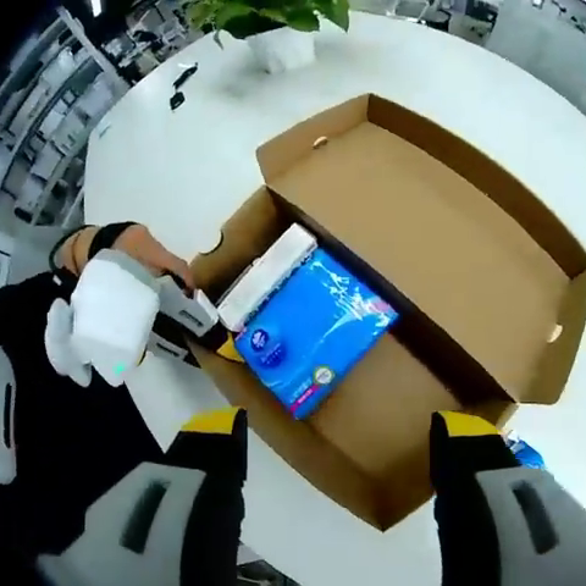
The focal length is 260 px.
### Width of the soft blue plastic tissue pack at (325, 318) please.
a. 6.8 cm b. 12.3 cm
b

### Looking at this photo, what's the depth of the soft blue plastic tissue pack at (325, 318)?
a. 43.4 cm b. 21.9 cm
b

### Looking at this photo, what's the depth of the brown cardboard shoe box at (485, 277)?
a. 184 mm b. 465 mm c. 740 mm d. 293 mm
a

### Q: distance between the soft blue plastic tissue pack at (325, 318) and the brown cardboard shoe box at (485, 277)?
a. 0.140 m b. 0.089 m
a

